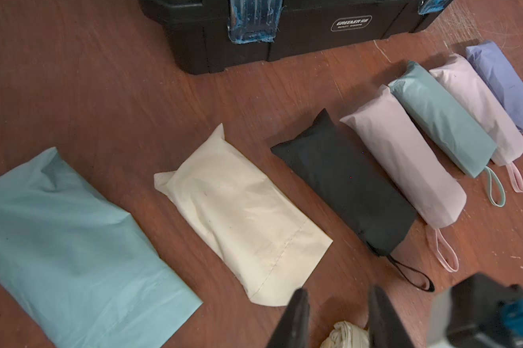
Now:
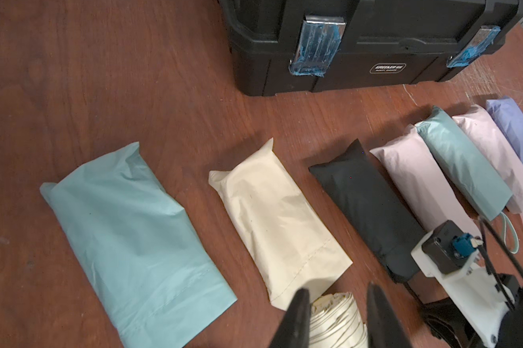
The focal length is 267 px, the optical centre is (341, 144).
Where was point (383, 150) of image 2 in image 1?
[353, 118]
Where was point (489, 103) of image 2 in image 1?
[469, 50]
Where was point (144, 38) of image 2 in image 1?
[54, 19]
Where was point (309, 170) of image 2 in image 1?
[272, 150]
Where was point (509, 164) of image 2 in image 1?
[493, 114]
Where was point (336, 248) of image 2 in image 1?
[313, 229]
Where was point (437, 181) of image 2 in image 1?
[415, 145]
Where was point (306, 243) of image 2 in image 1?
[276, 230]
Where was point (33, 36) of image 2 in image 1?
out of view
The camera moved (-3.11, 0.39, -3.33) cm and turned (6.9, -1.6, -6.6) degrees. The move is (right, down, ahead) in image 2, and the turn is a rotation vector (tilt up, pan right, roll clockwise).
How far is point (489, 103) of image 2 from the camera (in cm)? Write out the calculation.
Same point in image 1: (469, 50)
Lens distortion: small, but non-square pixels can throw off triangulation
Depth ~ 50.2 cm
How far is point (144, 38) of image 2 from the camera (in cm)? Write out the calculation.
Same point in image 1: (54, 19)
Lens distortion: small, but non-square pixels can throw off triangulation
Depth ~ 33.6 cm
